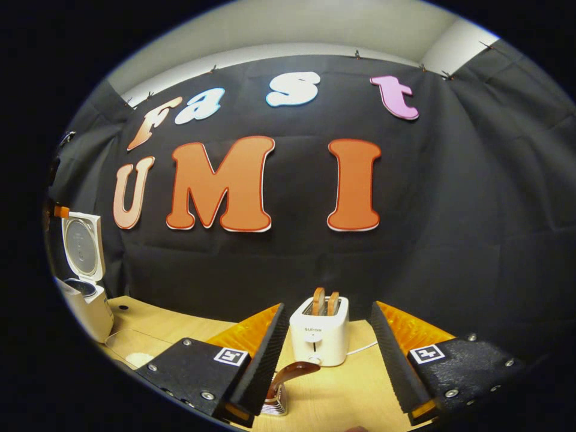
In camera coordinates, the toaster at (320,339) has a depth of 29 cm.
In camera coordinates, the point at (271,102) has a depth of 55 cm.
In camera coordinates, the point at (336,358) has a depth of 28 cm.
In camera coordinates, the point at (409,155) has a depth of 49 cm.
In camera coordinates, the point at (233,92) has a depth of 58 cm.
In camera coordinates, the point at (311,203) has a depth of 50 cm.
